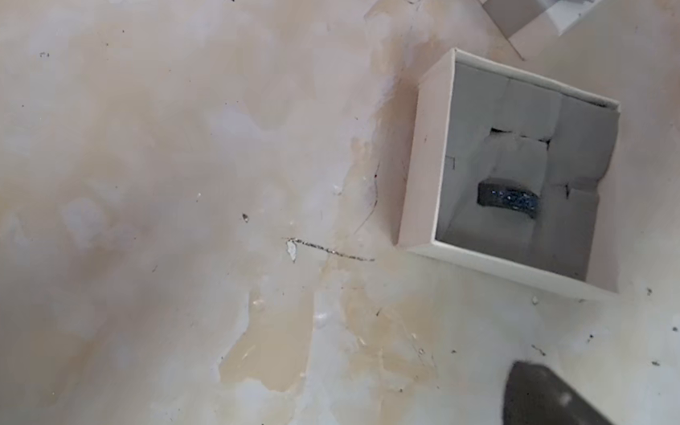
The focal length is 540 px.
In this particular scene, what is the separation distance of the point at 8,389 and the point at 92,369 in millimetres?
27

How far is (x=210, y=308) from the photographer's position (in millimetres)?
200

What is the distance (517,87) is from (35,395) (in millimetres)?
204

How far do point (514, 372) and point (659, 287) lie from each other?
0.625ft

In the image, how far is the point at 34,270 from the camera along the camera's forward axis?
18.0 centimetres

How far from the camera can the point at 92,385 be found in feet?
0.601

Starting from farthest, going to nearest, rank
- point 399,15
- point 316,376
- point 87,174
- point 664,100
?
point 664,100 > point 399,15 > point 316,376 > point 87,174

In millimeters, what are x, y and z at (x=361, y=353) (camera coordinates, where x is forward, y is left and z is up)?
(218, -5, -46)

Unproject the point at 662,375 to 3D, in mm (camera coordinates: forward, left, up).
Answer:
(261, -125, -57)

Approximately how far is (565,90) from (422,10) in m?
0.069

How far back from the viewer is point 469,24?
261 mm

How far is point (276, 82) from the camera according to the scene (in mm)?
223

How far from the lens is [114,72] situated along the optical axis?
19.9 centimetres

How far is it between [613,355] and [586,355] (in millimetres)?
12

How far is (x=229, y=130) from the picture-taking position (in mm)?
212

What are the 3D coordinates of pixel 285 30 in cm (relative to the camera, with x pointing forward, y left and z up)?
(22.7, 2.4, 7.5)

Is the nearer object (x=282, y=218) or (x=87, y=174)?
(x=87, y=174)

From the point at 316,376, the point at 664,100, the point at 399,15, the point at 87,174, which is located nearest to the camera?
the point at 87,174

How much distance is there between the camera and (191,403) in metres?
0.194

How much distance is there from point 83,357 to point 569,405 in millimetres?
150

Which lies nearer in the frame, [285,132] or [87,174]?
[87,174]

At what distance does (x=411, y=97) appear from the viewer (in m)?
0.245

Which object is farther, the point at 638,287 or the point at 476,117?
the point at 638,287
